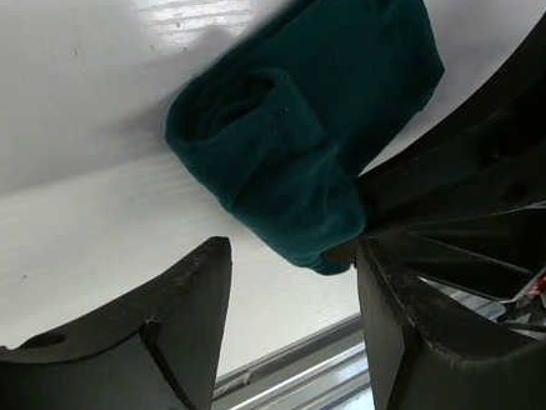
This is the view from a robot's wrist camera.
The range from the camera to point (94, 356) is 6.3 cm.
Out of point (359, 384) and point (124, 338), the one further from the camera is point (359, 384).
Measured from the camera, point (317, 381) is 34.4 cm away.
